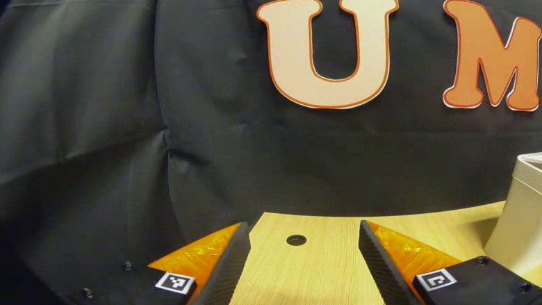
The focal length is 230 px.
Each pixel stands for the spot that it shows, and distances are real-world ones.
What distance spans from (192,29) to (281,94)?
277mm

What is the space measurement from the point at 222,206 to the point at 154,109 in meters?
0.349

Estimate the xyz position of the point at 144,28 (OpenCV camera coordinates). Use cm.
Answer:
(-28.4, -28.0, 34.9)

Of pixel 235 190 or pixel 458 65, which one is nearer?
pixel 458 65

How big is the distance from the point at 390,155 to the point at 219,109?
44.1 cm

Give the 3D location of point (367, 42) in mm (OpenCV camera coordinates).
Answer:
(201, -262, 383)

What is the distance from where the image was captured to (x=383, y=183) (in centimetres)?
54.4

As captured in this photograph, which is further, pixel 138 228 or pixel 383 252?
pixel 138 228

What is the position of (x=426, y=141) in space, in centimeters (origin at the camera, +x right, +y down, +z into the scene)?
(37.8, -2.1, 44.9)

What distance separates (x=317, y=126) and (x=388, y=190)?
291 mm

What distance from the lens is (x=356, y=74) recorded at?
0.427 metres

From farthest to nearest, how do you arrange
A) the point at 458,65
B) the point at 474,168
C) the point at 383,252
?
the point at 474,168 → the point at 458,65 → the point at 383,252

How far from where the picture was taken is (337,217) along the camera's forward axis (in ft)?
2.181

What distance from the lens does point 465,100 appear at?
36.0 cm

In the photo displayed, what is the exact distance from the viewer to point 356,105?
0.459 metres

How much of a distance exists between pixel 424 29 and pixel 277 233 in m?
0.738

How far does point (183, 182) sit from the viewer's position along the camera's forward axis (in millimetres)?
535

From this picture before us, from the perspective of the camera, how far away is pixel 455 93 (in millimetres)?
364

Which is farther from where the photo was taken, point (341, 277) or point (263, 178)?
point (263, 178)

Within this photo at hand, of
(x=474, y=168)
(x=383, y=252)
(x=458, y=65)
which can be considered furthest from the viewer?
(x=474, y=168)

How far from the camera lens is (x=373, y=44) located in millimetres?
381

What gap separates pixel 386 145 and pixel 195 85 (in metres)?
0.479

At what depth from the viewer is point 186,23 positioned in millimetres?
396
